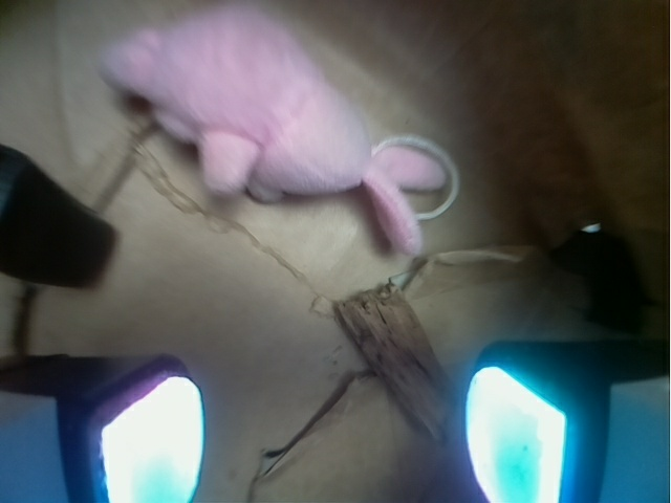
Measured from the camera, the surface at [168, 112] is 85 mm away.
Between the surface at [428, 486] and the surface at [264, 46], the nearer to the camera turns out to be the surface at [264, 46].
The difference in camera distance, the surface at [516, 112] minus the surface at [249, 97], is 32 mm.
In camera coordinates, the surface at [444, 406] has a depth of 117 mm.
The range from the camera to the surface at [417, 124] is 126 mm.
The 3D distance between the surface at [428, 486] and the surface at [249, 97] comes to 151 mm.
